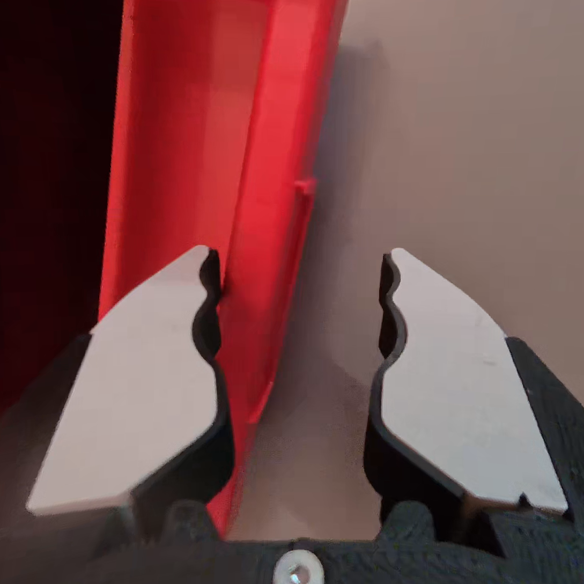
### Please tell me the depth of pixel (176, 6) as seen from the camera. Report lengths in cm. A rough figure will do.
15 cm

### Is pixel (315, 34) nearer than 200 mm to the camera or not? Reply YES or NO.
YES

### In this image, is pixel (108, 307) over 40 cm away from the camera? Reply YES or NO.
NO

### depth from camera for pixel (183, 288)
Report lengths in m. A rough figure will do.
0.11 m

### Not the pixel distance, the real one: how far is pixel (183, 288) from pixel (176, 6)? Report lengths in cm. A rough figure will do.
11 cm

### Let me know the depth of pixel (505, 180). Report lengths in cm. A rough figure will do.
15 cm

